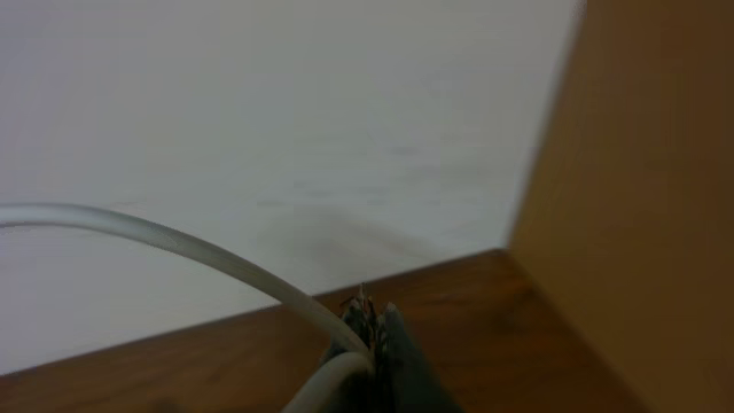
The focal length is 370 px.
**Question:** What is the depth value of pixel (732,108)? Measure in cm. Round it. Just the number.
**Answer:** 24

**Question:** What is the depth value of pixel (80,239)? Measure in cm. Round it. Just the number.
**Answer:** 27

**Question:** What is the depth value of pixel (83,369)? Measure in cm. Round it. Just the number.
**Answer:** 32

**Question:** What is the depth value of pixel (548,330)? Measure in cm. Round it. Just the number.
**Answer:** 38

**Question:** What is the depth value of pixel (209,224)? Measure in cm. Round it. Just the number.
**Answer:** 30

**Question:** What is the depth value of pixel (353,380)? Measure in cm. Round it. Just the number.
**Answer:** 6

